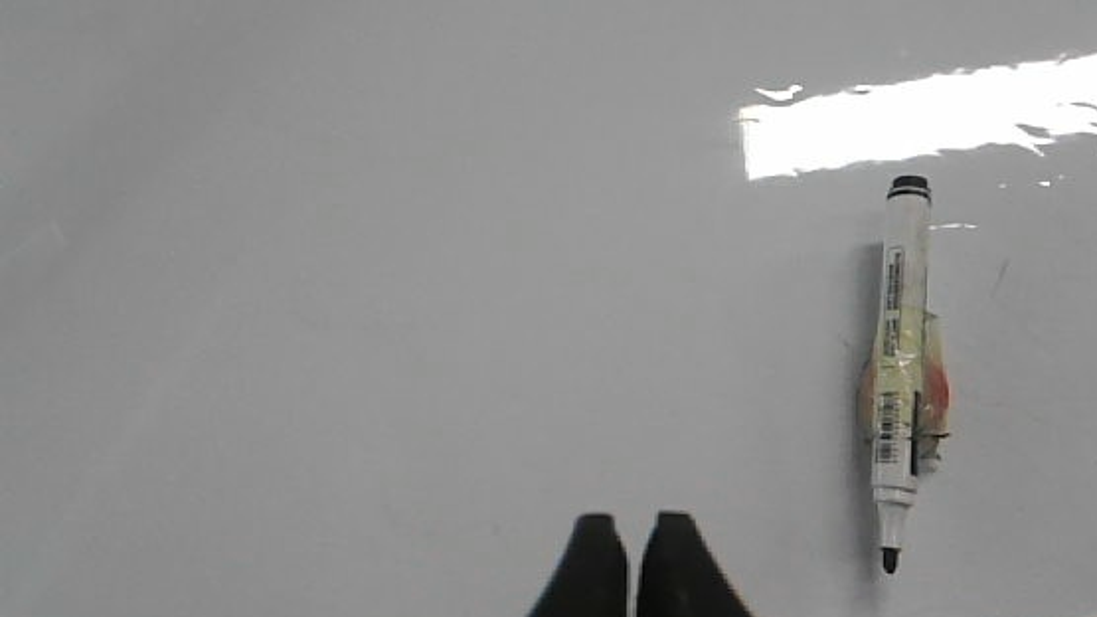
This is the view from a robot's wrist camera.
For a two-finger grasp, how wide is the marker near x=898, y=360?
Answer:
1.6 cm
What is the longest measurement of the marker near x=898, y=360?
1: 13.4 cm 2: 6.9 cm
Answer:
1
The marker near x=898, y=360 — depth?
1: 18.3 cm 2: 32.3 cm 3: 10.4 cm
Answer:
2
